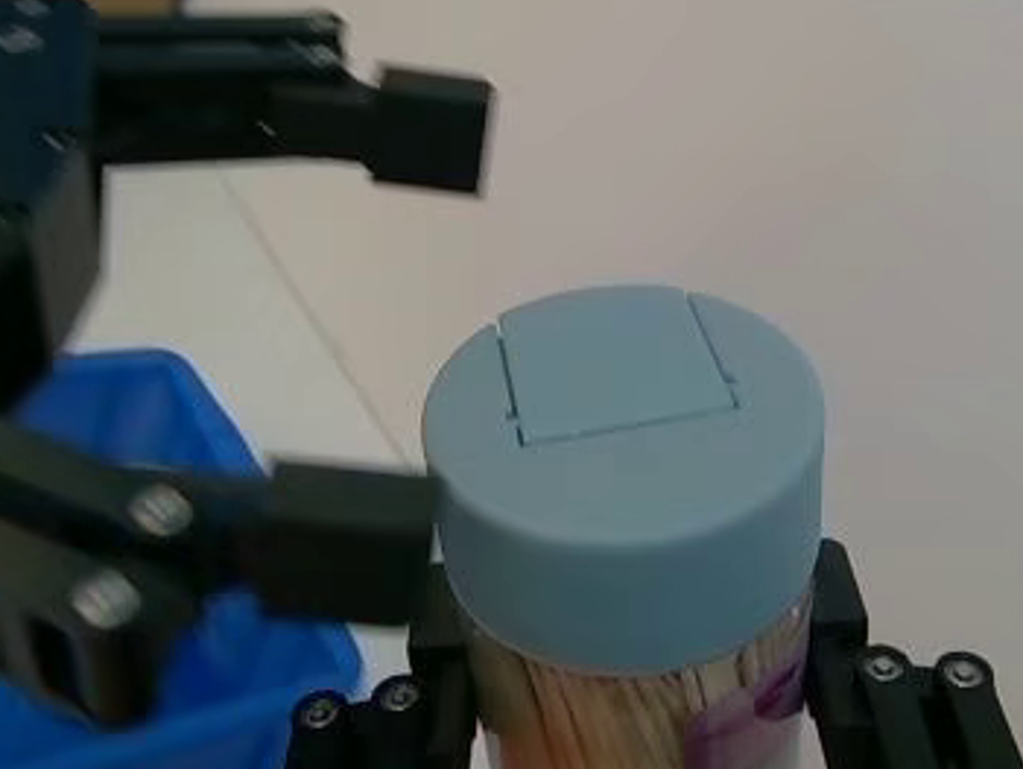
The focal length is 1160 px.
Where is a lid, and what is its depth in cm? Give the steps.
Position in the image: (624, 437)
Endpoints: (624, 288), (624, 671)
Size in the image = 671 - 288 = 383 px
Physical size: about 4.4 cm
Distance from the camera = focal length * physical size / size in the image = 1160 * 4.4 / 383 = 13.3 cm
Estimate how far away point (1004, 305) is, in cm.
35.7
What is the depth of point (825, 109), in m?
0.408
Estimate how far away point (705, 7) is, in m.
0.450
